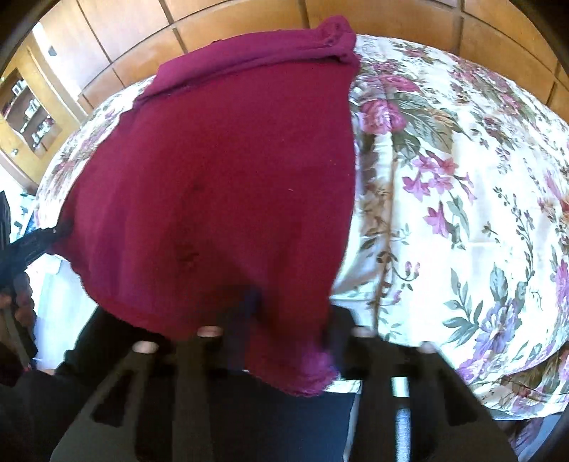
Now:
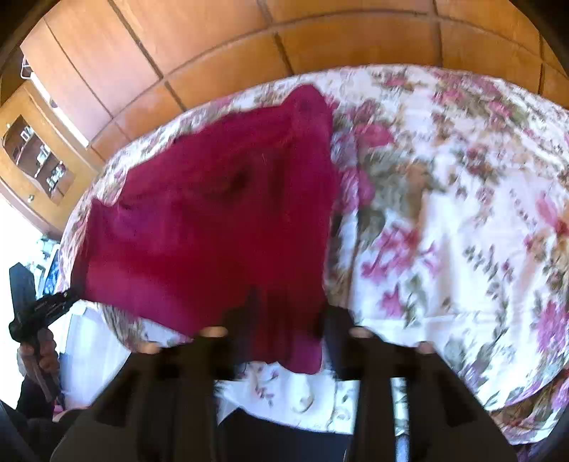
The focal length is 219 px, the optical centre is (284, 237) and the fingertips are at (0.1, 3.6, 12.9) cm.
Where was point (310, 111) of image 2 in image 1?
[344, 33]
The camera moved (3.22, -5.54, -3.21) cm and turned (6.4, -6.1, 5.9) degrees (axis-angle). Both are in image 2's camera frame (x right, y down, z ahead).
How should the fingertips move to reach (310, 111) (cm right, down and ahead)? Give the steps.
In image 1: (344, 33)
Lens distortion: too large to triangulate
Estimated depth ≈ 20.6 cm
Right of the camera ≈ 2.9 cm
Down from the camera ≈ -13.5 cm
Offset = (right, down, depth) − fingertips = (2.9, -13.5, 20.6) − (0.1, 3.6, 12.9) = (2.8, -17.1, 7.7) cm
If I closed now, would that point be between the fingertips? no
